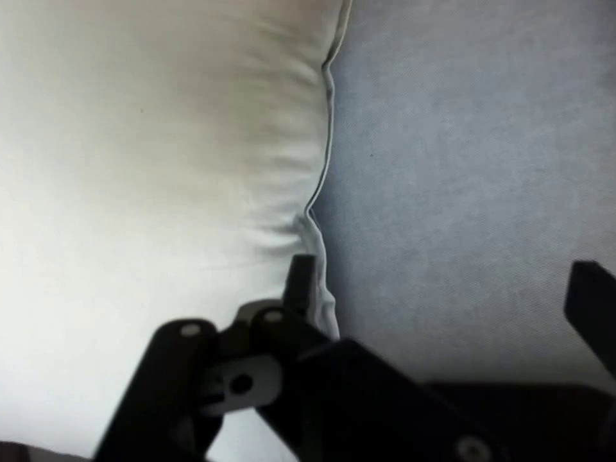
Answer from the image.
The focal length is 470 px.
For my depth test, please say which of the grey sofa seat at 495,179 and point 318,434 is the farther object. Tell me briefly.
Answer:
The farther one is the grey sofa seat at 495,179.
What distance separates the grey sofa seat at 495,179 from point 157,380? Tell me briefly.
Answer:
About 25.3cm.
Estimate how far from the lens point 191,329 is. Tell me briefly.
Answer:
Close to 11.0cm.
How far into the scene is point 605,243, counting from the camera? Tell me briefly.
Answer:
27.3cm from the camera.
Hey, which is nearer the camera, point 181,422 or point 462,92? Tell me briefly.
Answer:
Looks like point 181,422.
Going by depth from the camera, is point 157,380 the nearer one relative to point 557,153? Write 1 for yes and 0 for no.
Answer:
1
how far between point 462,92 and point 191,329
Tell me briefly.
Answer:
I'd say 24.7cm.
